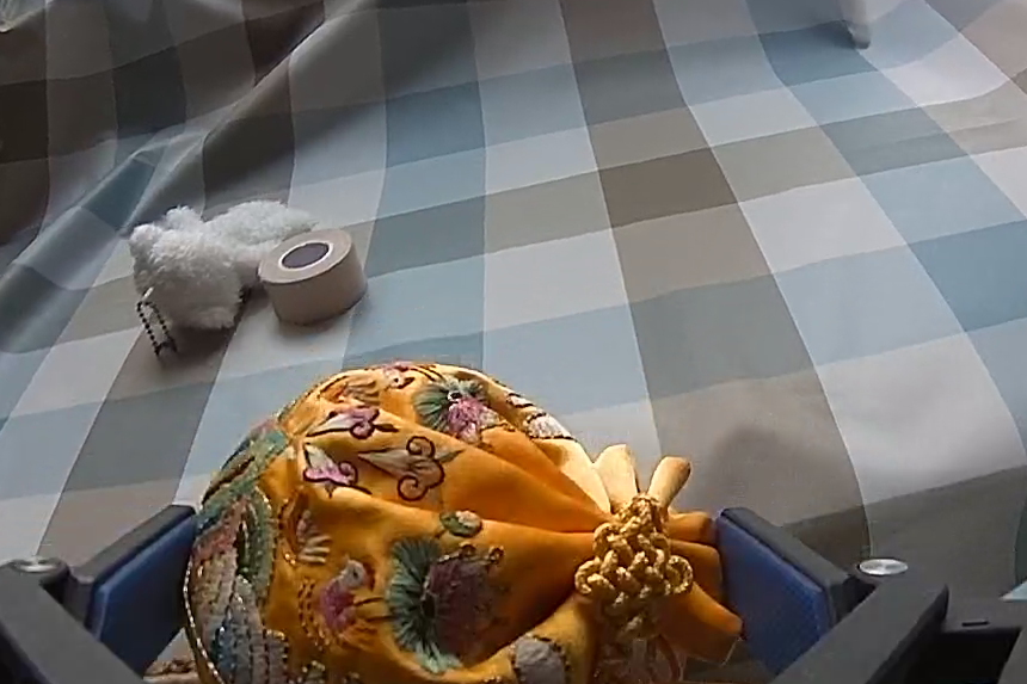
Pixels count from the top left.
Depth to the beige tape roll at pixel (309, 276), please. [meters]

0.405 meters

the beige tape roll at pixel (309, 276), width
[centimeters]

4.6 centimeters

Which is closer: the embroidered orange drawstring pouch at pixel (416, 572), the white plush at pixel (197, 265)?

the embroidered orange drawstring pouch

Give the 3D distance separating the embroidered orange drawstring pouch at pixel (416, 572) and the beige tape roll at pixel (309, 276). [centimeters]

29.9 centimeters

